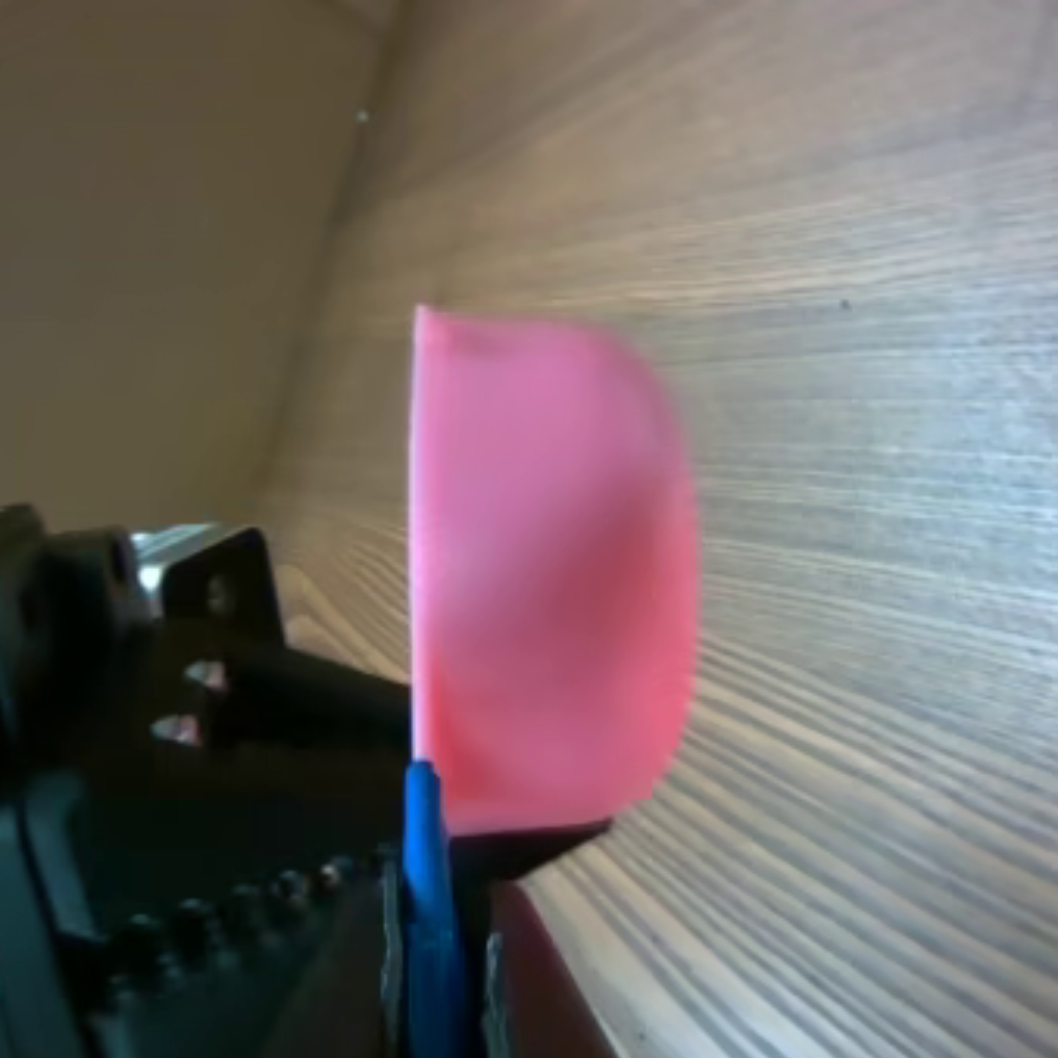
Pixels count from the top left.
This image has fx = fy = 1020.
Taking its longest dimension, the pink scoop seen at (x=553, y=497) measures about 6 cm.
